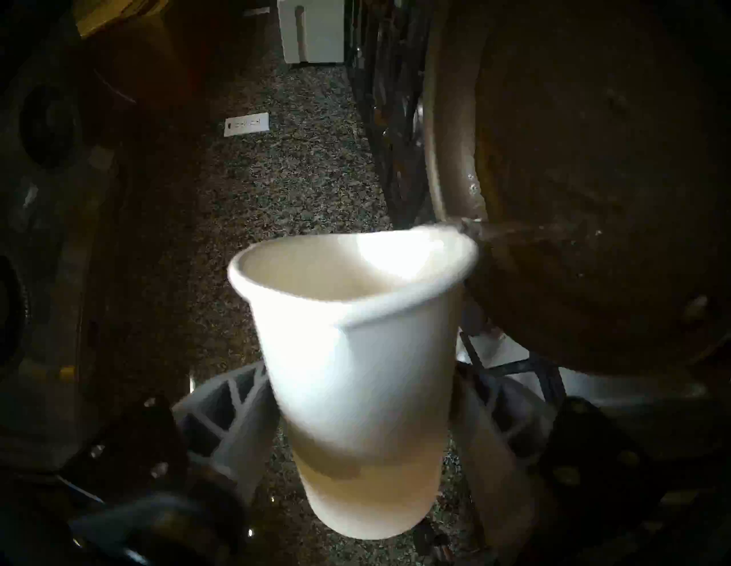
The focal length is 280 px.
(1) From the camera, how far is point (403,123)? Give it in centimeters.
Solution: It's roughly 36.7 cm from the lens.
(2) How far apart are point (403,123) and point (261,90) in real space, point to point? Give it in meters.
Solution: Best guess: 0.565 m.
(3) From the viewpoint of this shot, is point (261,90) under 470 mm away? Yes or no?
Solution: no
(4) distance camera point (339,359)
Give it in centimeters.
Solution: That's 6.1 cm.
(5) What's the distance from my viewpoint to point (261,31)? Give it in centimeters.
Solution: Maybe 83.5 cm.
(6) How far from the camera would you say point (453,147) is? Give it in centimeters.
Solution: It's about 18.7 cm away.
